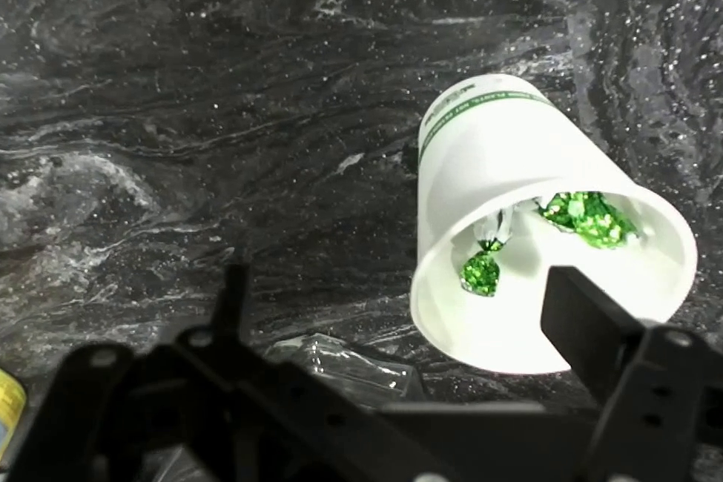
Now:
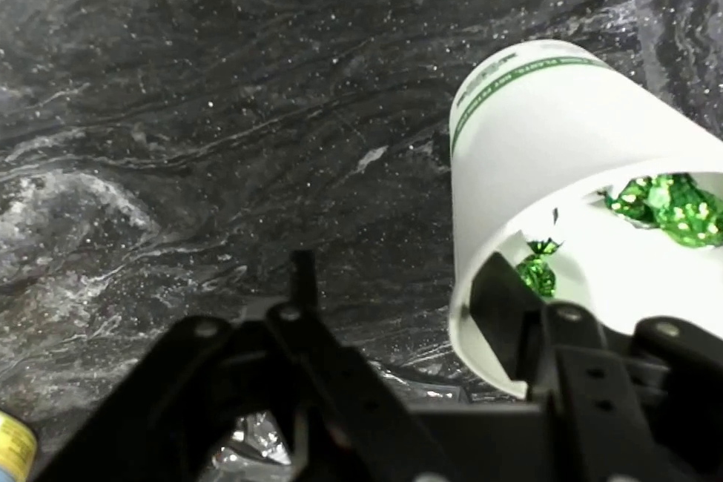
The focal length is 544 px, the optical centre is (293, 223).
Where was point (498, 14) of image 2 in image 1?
[462, 53]
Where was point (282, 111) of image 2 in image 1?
[276, 117]
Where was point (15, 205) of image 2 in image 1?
[33, 179]
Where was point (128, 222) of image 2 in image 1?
[133, 201]
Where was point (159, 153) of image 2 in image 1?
[166, 143]
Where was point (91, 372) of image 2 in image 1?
[84, 334]
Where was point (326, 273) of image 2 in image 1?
[303, 259]
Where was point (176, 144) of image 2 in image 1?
[182, 138]
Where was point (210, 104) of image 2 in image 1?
[215, 106]
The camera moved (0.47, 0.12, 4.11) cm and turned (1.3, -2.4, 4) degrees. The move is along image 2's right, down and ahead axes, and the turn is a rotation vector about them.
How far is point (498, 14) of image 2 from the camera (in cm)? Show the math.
In image 1: (462, 53)
Lens distortion: small
Without the rotation = (462, 53) rotated by (-1.3, 2.4, -4) degrees = (474, 52)
Parallax in y = 52 - 14 = 38 px
Pixels from centre = 52 - 223 = -171 px
Depth = (focal length * move down - pixels from centre * move ahead) / parallax = (544 * 0.12 - (-171) * 4.11) / 38 = (65.28 - (-702.81)) / 38 = 768.09 / 38 = 20.2 cm
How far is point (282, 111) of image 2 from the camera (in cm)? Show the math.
In image 1: (276, 117)
Lens distortion: small
Without the rotation = (276, 117) rotated by (-1.3, 2.4, -4) degrees = (292, 130)
Parallax in y = 130 - 111 = 19 px
Pixels from centre = 130 - 223 = -93 px
Depth = (focal length * move down - pixels from centre * move ahead) / parallax = (544 * 0.12 - (-93) * 4.11) / 19 = (65.28 - (-382.23)) / 19 = 447.51 / 19 = 23.6 cm
